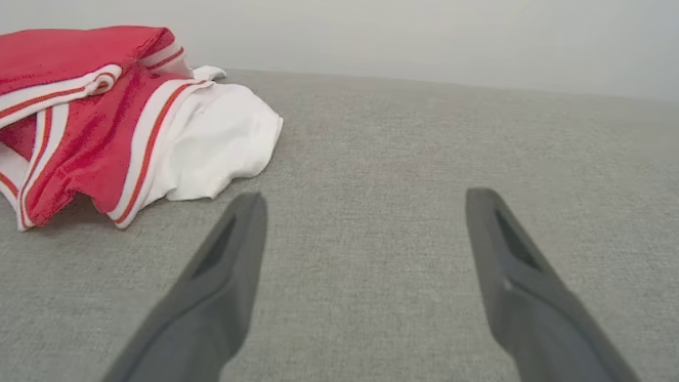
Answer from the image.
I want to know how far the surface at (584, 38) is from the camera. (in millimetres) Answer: It's roughly 636 millimetres from the lens.
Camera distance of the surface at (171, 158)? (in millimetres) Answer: It's roughly 303 millimetres from the lens.
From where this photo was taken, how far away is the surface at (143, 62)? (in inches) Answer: Depth: 13.5 inches.
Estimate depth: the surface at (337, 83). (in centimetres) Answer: Roughly 44.9 centimetres.
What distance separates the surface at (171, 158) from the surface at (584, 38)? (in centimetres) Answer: It's about 57.0 centimetres.
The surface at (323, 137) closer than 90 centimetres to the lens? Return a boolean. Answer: true
